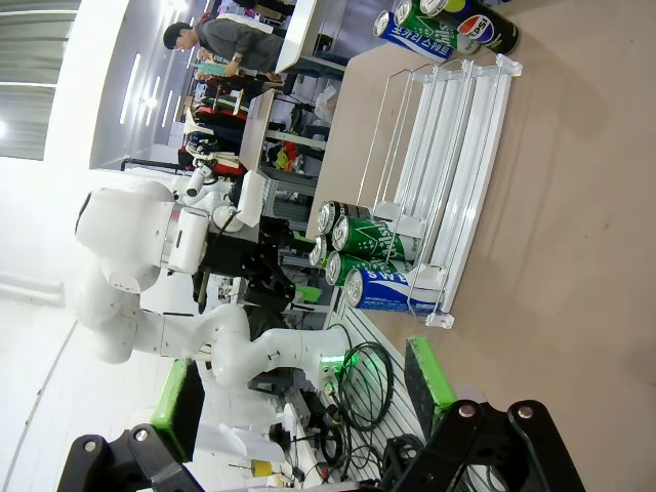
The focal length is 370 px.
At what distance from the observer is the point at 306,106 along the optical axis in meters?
4.13

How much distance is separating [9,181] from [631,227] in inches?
189.33

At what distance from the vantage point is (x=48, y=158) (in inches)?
125.07

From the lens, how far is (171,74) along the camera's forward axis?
5296 millimetres

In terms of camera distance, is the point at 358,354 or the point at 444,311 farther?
the point at 358,354

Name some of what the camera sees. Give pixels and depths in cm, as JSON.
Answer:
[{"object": "rack", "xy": [461, 134], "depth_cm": 51.5}]

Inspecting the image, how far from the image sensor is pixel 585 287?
0.31 meters

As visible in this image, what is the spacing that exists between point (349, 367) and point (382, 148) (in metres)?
0.61

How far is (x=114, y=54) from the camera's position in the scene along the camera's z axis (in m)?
3.19

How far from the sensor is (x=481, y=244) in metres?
0.46

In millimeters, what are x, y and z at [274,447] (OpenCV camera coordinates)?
(-174, 621, 1081)

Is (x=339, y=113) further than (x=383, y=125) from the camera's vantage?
Yes

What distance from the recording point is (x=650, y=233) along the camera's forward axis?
24.8cm

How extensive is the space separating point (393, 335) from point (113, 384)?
3331 mm

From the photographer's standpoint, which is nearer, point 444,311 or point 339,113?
point 444,311

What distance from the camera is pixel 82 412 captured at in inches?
97.02

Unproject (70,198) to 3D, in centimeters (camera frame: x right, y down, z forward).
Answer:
(-287.4, -62.2, 342.4)

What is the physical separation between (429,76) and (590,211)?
0.40 meters
